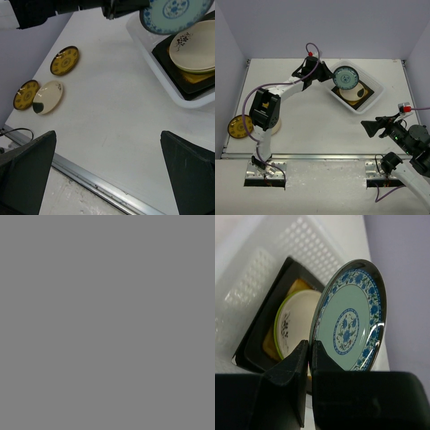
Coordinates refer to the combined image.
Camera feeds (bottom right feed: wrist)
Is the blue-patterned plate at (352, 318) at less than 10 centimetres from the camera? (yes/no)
No.
